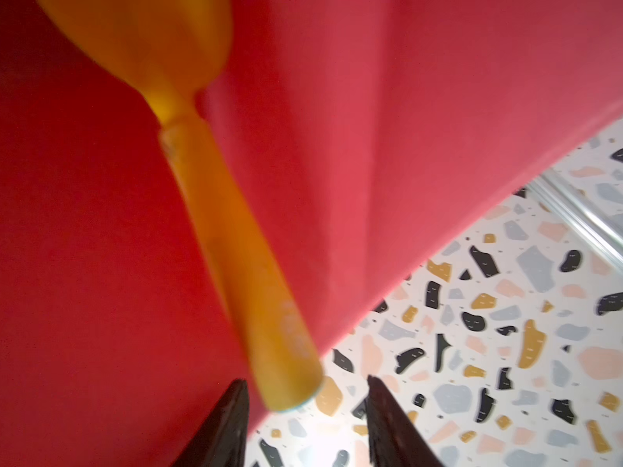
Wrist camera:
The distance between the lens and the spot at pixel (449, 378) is 17 inches.
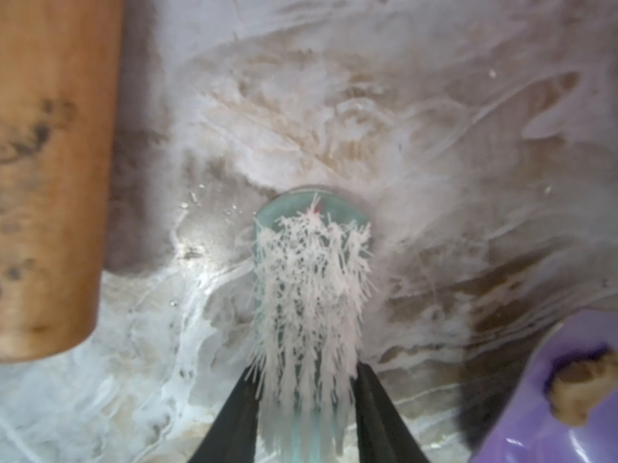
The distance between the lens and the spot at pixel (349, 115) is 3 inches.
